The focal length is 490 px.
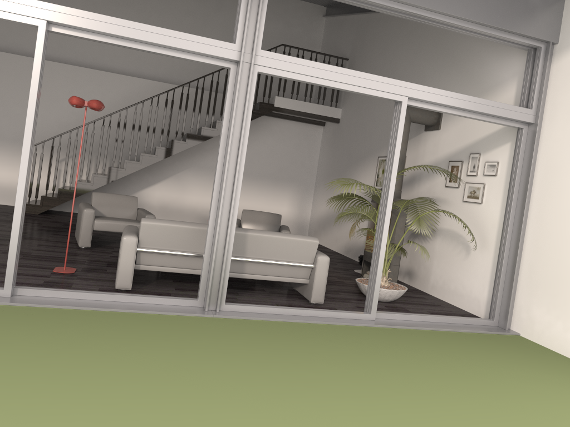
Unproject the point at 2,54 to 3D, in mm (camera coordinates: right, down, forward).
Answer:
(-5567, -2767, 9721)

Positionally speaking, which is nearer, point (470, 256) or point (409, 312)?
point (409, 312)

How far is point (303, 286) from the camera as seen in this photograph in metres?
5.40

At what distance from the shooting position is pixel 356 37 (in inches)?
411

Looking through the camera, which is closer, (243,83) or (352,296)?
(243,83)

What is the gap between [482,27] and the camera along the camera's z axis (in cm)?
494

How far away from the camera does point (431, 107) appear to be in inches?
194

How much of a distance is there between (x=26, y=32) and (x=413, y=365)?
1074 centimetres

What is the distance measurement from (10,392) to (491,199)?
5158mm

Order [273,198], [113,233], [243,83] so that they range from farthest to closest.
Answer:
[273,198] > [113,233] > [243,83]

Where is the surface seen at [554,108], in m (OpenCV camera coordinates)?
(2.78, -0.89, 5.09)

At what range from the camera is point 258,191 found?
11.3m

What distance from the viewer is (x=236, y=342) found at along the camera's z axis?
366 centimetres

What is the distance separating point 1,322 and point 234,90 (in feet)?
8.27

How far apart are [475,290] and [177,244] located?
11.6 feet

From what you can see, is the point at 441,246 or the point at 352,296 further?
the point at 441,246

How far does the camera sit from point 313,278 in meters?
5.15

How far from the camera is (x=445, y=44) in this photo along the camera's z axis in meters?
7.18

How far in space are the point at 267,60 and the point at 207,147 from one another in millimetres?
6783

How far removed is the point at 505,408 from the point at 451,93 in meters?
2.96

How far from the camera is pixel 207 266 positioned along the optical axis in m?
4.40

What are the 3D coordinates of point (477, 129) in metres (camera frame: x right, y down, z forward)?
(2.43, -0.82, 6.23)

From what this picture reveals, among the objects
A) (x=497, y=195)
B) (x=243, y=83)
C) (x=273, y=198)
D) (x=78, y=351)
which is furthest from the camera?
(x=273, y=198)
